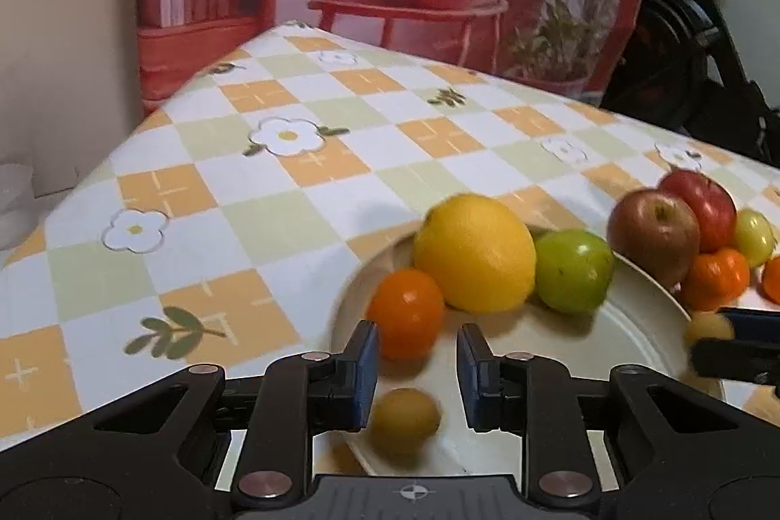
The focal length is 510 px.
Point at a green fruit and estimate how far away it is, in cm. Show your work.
Position in the image: (574, 262)
Edge pixels: (574, 313), (575, 229)
Apparent size = √((575 − 574)² + (313 − 229)²) = 84 px
True size ≈ 4.6 cm
Depth = focal length × true size ÷ apparent size = 510 × 4.6 ÷ 84 = 27.9 cm
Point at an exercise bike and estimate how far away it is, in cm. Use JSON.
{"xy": [662, 83], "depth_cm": 142.7}
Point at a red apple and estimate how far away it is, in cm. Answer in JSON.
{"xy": [650, 228], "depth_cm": 29.5}
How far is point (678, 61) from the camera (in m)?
1.33
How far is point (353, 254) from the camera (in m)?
0.30
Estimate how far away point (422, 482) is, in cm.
6.5
